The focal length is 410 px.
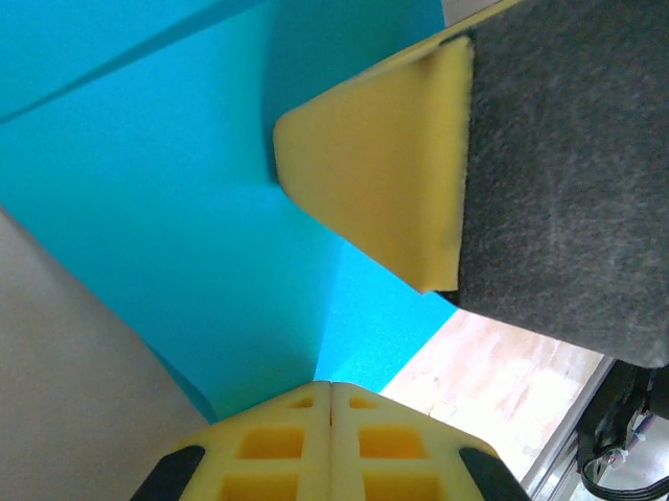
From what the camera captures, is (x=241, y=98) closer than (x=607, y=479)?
Yes

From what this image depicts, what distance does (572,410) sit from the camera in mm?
248

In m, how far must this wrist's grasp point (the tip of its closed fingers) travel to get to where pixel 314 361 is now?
0.010

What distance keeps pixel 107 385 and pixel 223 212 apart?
0.036 metres

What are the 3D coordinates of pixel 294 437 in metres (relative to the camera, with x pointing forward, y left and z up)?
(0.073, 0.006, -0.033)

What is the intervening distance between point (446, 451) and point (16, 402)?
66mm

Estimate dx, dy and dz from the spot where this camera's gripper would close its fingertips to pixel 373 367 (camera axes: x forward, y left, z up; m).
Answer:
(0.018, -0.012, 0.003)

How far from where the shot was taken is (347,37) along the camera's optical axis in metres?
0.083

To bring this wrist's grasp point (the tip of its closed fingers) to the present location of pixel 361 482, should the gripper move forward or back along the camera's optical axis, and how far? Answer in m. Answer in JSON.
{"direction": "back", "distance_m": 0.038}

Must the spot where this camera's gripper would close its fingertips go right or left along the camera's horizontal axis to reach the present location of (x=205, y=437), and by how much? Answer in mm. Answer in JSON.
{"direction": "left", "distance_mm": 21}

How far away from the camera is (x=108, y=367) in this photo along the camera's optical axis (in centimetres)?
6.9

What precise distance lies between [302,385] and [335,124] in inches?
2.17

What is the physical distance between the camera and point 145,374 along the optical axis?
74mm

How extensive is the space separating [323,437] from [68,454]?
0.043m

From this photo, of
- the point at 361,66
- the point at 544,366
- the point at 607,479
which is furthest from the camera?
the point at 607,479

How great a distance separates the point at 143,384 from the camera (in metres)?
0.074

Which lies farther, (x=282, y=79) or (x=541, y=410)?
(x=541, y=410)

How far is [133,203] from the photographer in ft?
0.214

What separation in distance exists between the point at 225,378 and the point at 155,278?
0.026m

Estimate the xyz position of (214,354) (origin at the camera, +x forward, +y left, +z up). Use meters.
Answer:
(0.080, 0.022, -0.020)

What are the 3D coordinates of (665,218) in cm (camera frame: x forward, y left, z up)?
(4.9, -4.1, 0.4)

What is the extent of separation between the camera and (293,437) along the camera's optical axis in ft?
0.239

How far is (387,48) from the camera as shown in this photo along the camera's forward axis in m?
0.090

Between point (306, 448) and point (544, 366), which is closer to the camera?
point (306, 448)

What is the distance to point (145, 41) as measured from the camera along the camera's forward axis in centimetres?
6.1

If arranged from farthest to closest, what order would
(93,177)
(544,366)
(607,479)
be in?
(607,479)
(544,366)
(93,177)

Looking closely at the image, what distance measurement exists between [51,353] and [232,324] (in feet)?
0.098
